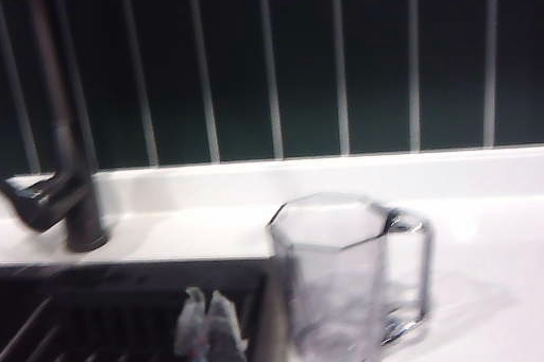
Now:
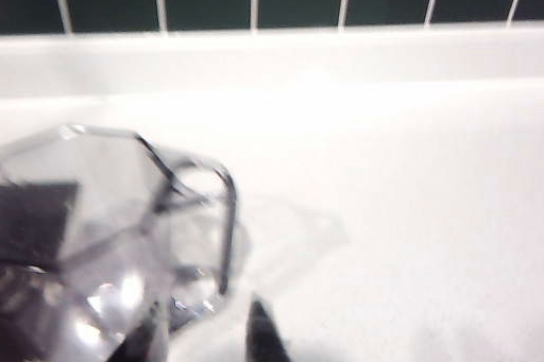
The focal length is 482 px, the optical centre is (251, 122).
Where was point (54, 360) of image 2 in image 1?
[308, 359]
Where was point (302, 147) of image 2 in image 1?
[467, 238]
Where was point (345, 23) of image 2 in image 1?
[490, 144]
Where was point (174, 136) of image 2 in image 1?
hidden
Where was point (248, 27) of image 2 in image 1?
[408, 149]
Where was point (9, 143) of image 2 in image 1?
[242, 234]
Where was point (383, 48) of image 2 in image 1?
[527, 162]
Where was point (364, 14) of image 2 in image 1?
[506, 136]
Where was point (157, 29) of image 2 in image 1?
[340, 153]
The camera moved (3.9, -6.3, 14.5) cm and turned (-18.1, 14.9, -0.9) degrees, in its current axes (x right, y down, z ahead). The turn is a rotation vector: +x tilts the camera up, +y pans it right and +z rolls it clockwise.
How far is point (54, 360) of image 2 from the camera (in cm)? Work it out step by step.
Same point in image 1: (308, 359)
Lens distortion: small
With the camera's turn undone = (308, 359) rotated by (18.1, -14.9, 0.9) degrees = (179, 190)
Shift in y = 190 - 360 = -170 px
Pixels from centre = 190 - 122 = 68 px
Depth = (focal length * move down - pixels from centre * move ahead) / shift = (482 * (-6.3) - 68 * 14.5) / (-170) = (-3036.6 - 986) / (-170) = -4022.6 / (-170) = 23.7 cm
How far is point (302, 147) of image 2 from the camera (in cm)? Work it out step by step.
Same point in image 1: (467, 238)
Lens distortion: small
With the camera's turn undone = (467, 238) rotated by (18.1, -14.9, 0.9) degrees = (325, 82)
Shift in y = 82 - 147 = -65 px
Pixels from centre = 82 - 122 = -40 px
Depth = (focal length * move down - pixels from centre * move ahead) / shift = (482 * (-6.3) - (-40) * 14.5) / (-65) = (-3036.6 - (-580)) / (-65) = -2456.6 / (-65) = 37.8 cm
